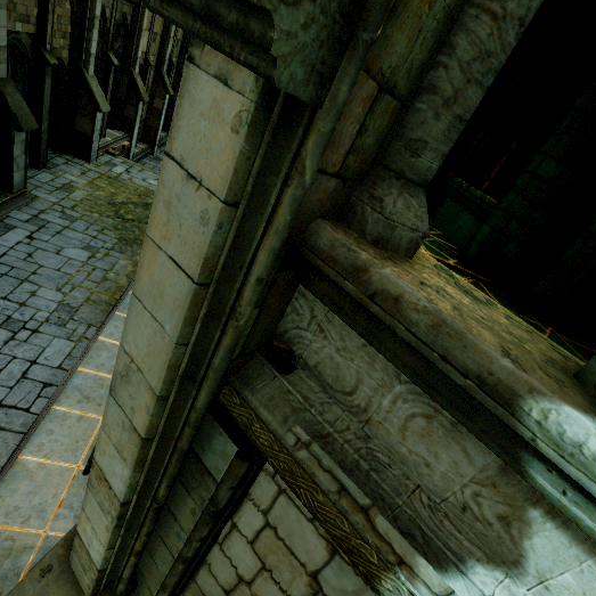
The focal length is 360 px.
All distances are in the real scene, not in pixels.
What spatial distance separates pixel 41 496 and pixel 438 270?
23.6 ft

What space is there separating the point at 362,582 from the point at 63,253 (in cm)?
1287

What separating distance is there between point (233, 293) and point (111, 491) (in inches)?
68.6

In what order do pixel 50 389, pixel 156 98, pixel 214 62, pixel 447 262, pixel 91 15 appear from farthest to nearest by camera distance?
pixel 156 98 → pixel 91 15 → pixel 50 389 → pixel 447 262 → pixel 214 62

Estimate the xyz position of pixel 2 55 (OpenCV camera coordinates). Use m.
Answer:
(-8.36, -6.83, 11.19)

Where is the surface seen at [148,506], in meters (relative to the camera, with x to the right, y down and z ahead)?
(-0.95, 1.34, 2.27)

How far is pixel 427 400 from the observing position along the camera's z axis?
4.87 ft

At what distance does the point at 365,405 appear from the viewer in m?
1.68

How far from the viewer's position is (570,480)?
1110 millimetres

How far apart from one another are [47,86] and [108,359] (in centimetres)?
1146

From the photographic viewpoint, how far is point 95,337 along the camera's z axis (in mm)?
9340

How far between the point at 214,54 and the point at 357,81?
1.52 ft

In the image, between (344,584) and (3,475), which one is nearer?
(344,584)

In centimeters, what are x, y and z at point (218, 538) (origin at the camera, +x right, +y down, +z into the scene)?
(-53, 162, 236)

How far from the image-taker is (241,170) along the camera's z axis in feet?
4.11

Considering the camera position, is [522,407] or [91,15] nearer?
[522,407]

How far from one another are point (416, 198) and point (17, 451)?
8.00 meters

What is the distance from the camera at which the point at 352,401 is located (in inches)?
67.6

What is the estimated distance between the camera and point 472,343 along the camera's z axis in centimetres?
122

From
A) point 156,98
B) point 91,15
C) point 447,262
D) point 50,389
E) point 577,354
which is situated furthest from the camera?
point 156,98

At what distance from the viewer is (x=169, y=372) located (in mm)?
1688

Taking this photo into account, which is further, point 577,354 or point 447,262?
point 447,262

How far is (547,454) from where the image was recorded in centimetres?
110
